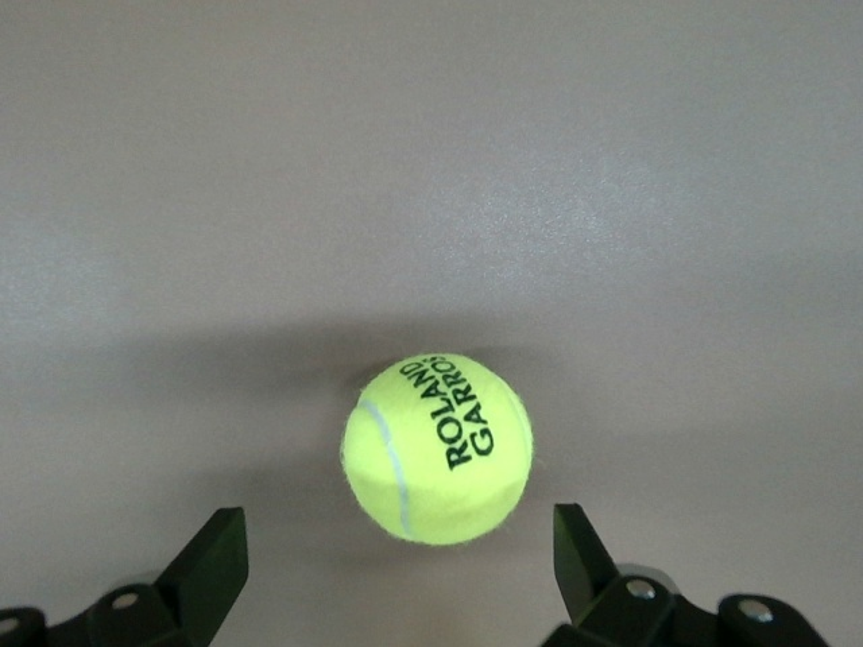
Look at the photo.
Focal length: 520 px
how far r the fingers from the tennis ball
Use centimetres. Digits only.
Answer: 2.7
